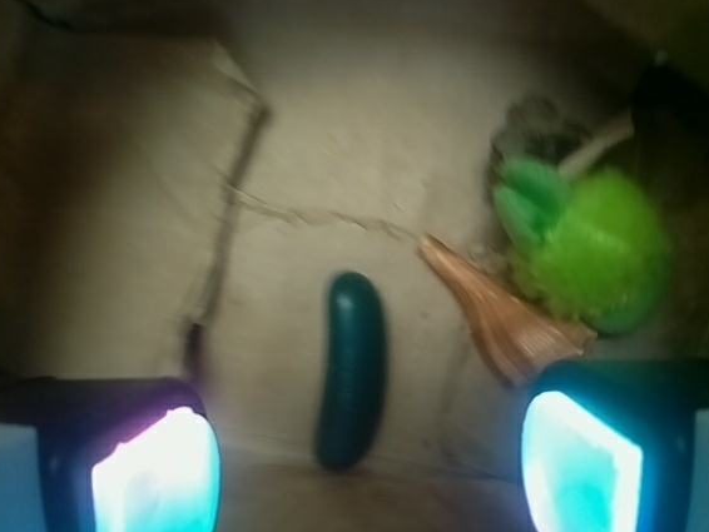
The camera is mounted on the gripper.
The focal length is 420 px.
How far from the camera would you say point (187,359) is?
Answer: 16.4 centimetres
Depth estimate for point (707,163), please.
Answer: 13.3 centimetres
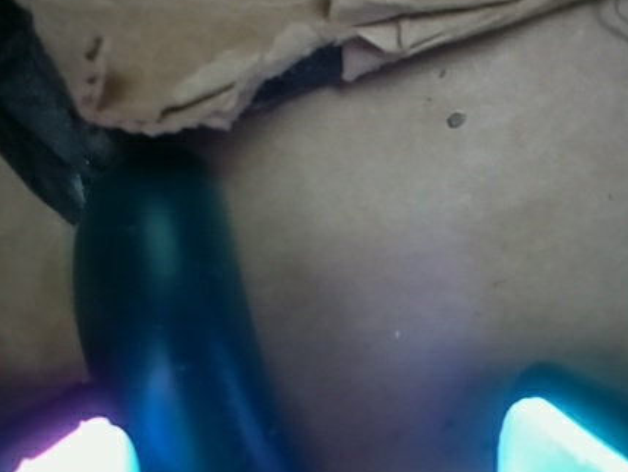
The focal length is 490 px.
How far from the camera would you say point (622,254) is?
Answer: 7.3 centimetres
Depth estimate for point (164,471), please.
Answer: 7.3 centimetres
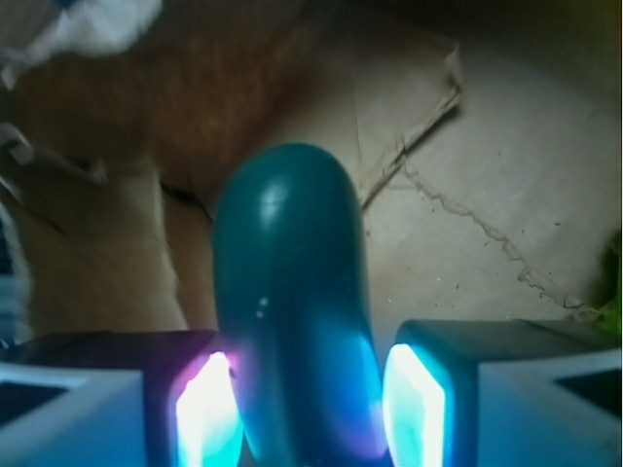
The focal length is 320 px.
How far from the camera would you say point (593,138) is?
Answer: 12.8 centimetres
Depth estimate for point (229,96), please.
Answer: 18.5 centimetres
